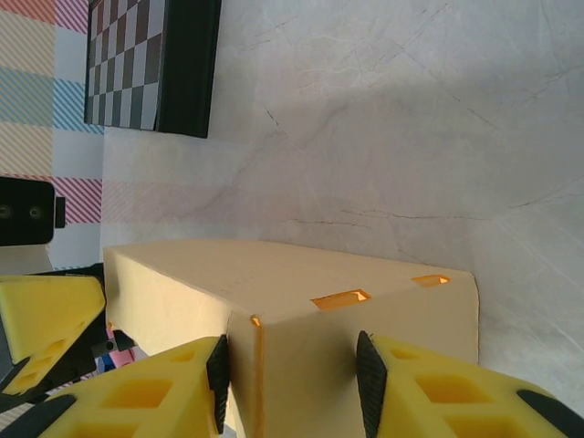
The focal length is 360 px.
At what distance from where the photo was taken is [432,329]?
12.0 cm

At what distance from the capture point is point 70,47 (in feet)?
2.083

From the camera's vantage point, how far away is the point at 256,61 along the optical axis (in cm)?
25.8

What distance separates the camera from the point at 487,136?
0.135m

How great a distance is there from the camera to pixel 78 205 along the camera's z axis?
68.6 cm

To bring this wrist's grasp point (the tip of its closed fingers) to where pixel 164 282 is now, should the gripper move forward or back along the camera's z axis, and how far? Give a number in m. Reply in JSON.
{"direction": "forward", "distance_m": 0.033}

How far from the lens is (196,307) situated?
0.349 ft

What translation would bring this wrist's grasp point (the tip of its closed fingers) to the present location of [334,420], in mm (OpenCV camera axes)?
(11, 18, 3)

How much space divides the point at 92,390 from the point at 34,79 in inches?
28.79

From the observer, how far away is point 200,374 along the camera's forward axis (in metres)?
0.069

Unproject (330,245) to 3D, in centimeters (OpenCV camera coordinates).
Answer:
(2.4, 1.4, 19.9)

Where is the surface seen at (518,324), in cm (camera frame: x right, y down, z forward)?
(8.2, 3.7, 12.7)

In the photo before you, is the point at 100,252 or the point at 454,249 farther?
the point at 100,252

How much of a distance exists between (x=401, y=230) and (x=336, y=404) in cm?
9.1

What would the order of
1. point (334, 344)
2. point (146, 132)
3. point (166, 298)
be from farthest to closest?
point (146, 132), point (166, 298), point (334, 344)

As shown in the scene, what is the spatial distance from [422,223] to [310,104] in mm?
101

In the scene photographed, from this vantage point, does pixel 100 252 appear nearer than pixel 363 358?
No

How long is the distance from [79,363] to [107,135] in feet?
1.645

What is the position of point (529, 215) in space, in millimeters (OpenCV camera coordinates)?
(85, -2, 124)

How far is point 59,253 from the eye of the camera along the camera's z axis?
0.682 meters

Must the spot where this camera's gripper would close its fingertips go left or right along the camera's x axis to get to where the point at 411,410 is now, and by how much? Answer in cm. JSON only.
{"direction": "right", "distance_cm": 1.9}

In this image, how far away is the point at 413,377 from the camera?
0.068m

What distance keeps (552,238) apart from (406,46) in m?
0.101

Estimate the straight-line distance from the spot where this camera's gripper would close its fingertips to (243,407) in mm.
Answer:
17

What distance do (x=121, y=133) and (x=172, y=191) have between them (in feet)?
0.764

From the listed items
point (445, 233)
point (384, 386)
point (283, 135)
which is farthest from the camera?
point (283, 135)

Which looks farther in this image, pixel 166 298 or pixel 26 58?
pixel 26 58
